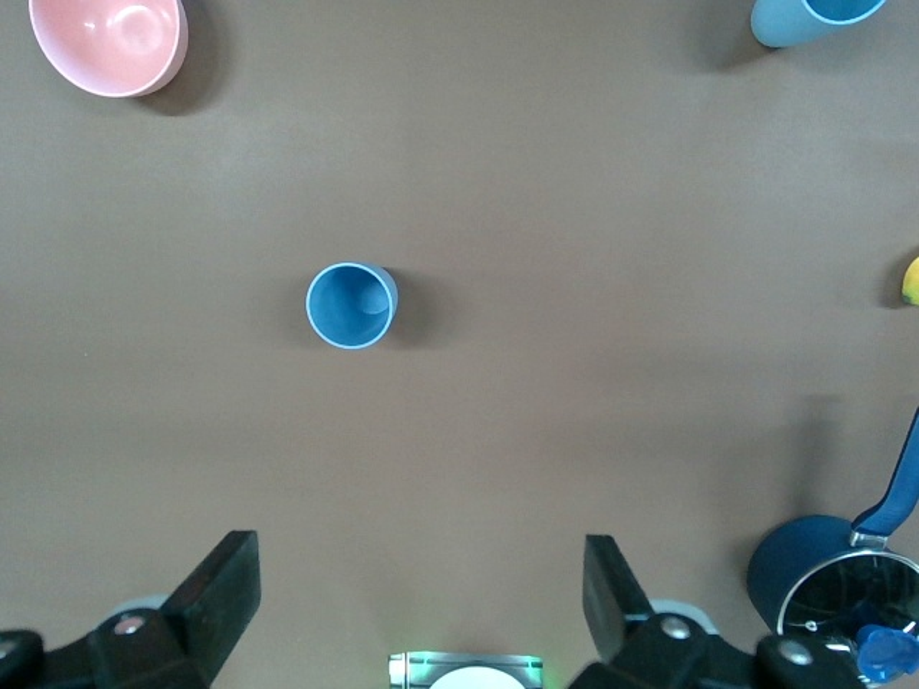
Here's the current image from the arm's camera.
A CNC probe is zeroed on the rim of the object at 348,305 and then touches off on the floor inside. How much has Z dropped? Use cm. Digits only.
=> 10.2
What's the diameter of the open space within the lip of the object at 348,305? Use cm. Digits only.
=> 7.2
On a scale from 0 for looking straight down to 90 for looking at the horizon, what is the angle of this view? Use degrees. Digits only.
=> 13
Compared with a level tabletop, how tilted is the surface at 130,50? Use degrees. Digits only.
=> 8
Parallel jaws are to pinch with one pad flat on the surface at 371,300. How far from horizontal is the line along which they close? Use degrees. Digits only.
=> 83
